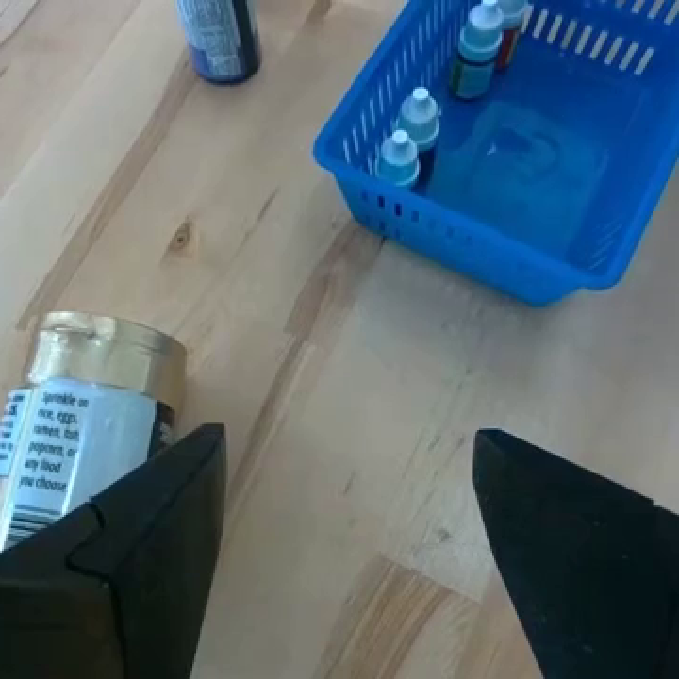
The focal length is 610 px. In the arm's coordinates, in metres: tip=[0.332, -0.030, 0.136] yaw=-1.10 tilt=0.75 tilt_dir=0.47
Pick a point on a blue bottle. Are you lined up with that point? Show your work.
Blue bottle: pixel (212, 55)
Going straight down, the gripper lands at: (326, 531)
Gap right in the image ≈ -0.049 m
Gap up in the image ≈ 0.210 m
Image right, in the arm's axes = (cos(yaw), sin(yaw)) = (cos(-1.10), sin(-1.10)) = (0.454, -0.891)
Image up, in the arm's axes = (-sin(yaw), cos(yaw)) = (0.891, 0.454)
Move = gap right × image right + gap up × image up = -0.049 × (0.454, -0.891) + 0.210 × (0.891, 0.454) = (0.165, 0.139) m
Goal = tip + move = (0.332, -0.030) + (0.165, 0.139) = (0.497, 0.109) m
Length of the move = √(0.165² + 0.139²) = 0.216 m
Lined up (within 0.02 m)? 0.216 ≥ 0.02, so no
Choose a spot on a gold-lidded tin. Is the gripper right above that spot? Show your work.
Gold-lidded tin: pixel (91, 412)
Going straight down, the gripper lands at: (326, 531)
Gap right in the image ≈ -0.075 m
Gap up in the image ≈ 0.031 m
Image right, in the arm's axes = (cos(yaw), sin(yaw)) = (cos(-1.10), sin(-1.10)) = (0.454, -0.891)
Image up, in the arm's axes = (-sin(yaw), cos(yaw)) = (0.891, 0.454)
Move = gap right × image right + gap up × image up = -0.075 × (0.454, -0.891) + 0.031 × (0.891, 0.454) = (-0.006, 0.081) m
Goal = tip + move = (0.332, -0.030) + (-0.006, 0.081) = (0.326, 0.051) m
Length of the move = √((-0.006)² + 0.081²) = 0.081 m
Lined up (within 0.02 m)? 0.081 ≥ 0.02, so no
